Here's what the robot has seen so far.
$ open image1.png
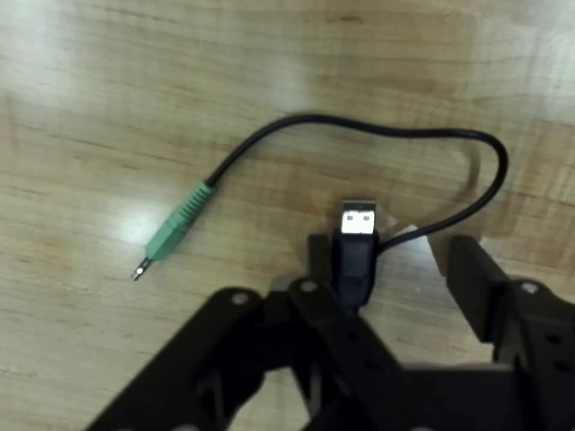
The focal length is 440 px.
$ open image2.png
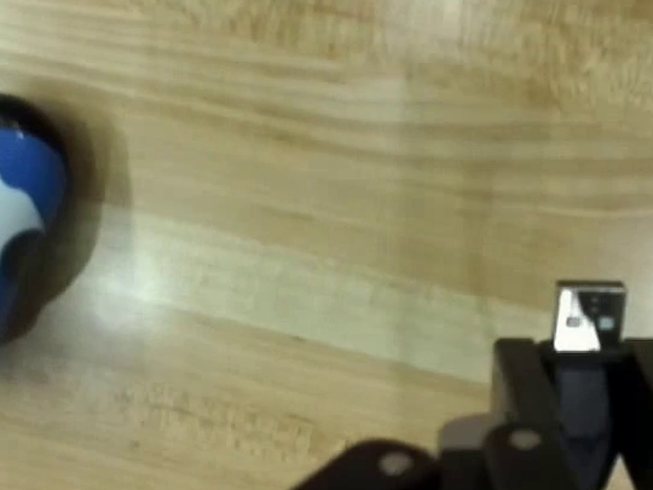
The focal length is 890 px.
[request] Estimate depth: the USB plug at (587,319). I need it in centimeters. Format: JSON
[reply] {"estimate_cm": 16.2}
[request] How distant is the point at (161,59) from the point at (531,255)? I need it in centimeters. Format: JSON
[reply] {"estimate_cm": 10.8}
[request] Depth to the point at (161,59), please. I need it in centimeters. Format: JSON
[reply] {"estimate_cm": 23.6}
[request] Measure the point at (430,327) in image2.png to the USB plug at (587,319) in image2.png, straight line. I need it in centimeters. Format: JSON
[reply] {"estimate_cm": 8.8}
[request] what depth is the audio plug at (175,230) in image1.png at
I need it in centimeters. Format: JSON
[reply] {"estimate_cm": 16.9}
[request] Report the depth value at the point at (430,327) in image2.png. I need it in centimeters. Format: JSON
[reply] {"estimate_cm": 24.7}
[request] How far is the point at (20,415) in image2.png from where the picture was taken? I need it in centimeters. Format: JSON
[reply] {"estimate_cm": 28.9}
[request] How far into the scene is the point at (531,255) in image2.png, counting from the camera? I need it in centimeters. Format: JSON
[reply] {"estimate_cm": 23.4}
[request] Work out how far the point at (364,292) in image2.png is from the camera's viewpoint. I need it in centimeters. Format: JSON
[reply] {"estimate_cm": 24.8}
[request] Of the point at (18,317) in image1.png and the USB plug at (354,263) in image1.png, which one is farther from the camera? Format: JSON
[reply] {"estimate": "point at (18,317) in image1.png"}
